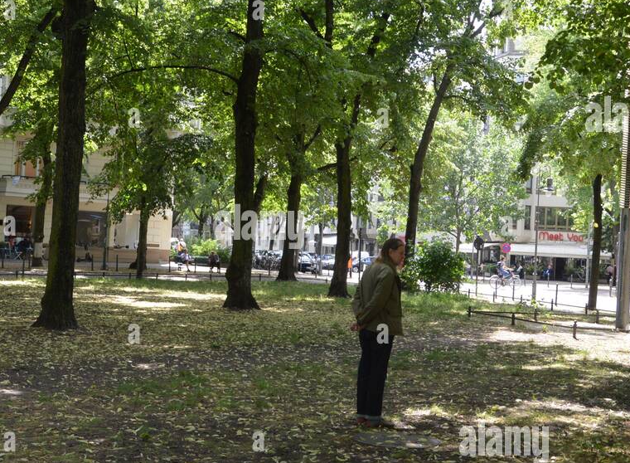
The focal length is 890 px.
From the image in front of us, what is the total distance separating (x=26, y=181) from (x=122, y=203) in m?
22.5

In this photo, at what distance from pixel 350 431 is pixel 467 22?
2447 centimetres

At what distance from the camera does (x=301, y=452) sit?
8.48 m

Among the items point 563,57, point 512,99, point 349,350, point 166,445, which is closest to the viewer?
point 166,445

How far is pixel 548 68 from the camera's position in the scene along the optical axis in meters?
30.0

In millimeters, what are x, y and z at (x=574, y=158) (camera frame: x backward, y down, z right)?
(-30860, -2431, 8718)

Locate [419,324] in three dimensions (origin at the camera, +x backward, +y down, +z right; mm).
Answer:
(-22336, 2325, 2599)

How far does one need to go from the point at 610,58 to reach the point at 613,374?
17.4ft

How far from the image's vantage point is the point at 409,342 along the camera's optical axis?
18.4 meters

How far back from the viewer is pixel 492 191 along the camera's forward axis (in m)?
70.5

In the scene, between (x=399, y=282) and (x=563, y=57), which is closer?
(x=399, y=282)

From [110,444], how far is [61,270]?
9289 millimetres

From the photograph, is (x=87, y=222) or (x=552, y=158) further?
(x=87, y=222)

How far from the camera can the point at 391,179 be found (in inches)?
1621

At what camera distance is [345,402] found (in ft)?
37.0

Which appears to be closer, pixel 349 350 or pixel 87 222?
pixel 349 350

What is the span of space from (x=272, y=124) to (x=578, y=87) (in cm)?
1020

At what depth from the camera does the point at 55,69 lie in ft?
82.7

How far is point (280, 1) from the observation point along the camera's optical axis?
25836 millimetres

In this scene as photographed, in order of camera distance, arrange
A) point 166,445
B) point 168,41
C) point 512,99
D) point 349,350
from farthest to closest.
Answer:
1. point 512,99
2. point 168,41
3. point 349,350
4. point 166,445

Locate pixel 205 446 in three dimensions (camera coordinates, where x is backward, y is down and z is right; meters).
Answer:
(-8.50, 2.08, -1.05)

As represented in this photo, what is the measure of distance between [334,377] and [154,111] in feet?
39.6

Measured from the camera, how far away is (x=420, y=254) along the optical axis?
34.4m
